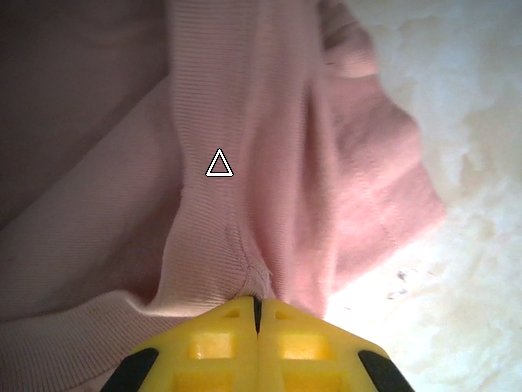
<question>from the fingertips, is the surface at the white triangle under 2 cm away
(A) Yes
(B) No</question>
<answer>(B) No</answer>
